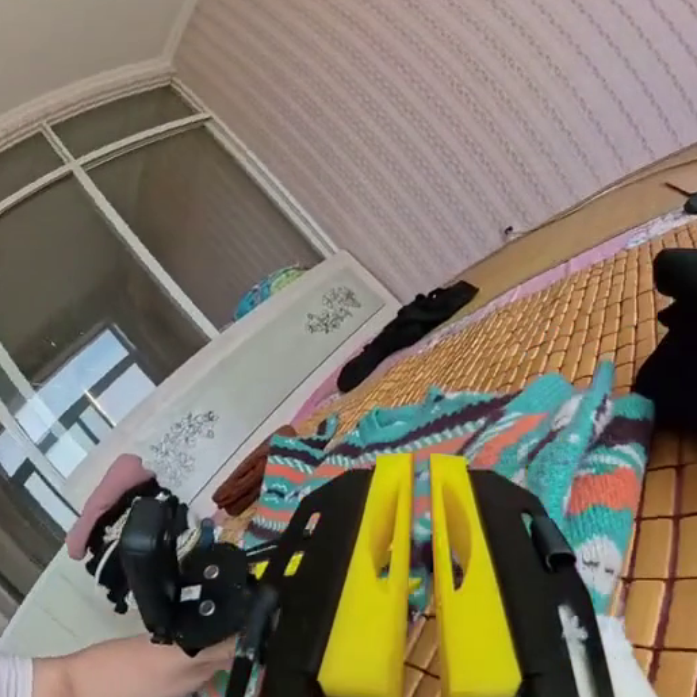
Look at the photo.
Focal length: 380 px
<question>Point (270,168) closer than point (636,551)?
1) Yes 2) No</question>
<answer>2</answer>
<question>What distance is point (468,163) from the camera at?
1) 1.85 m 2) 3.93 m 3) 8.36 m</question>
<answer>1</answer>
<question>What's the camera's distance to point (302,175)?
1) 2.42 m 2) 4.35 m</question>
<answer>1</answer>
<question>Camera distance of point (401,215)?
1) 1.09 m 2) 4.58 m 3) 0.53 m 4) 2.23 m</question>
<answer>4</answer>
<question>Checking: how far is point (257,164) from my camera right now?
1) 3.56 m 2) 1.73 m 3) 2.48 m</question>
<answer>3</answer>
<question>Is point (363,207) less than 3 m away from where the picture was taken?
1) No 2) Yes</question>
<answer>2</answer>
